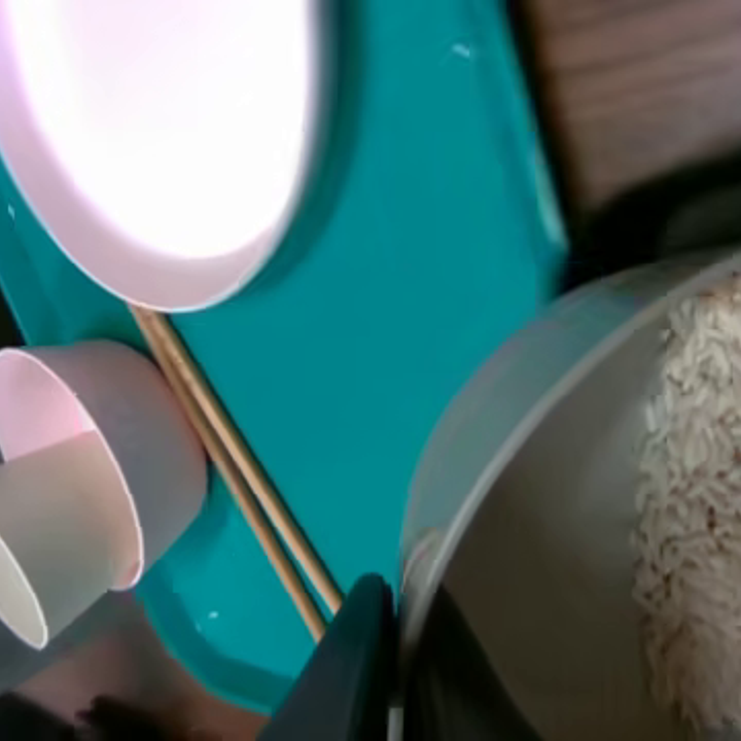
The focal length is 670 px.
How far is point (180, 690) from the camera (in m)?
0.435
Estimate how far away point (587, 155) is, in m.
0.168
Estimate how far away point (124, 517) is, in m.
0.272
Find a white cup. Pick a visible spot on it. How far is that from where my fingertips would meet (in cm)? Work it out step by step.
Where the fingertips would meet: at (396, 613), depth: about 9.5 cm
White cup: at (36, 546), depth: about 25.0 cm
Forward = object depth - fingertip depth = 25.0 - 9.5 = 15.5 cm
Right of the fingertips: about -13.6 cm
Down from the fingertips: about 3.2 cm
Distance = sqrt(forward^2 + right^2 + down^2) = sqrt(15.5^2 + (-13.6)^2 + 3.2^2) = 20.9 cm
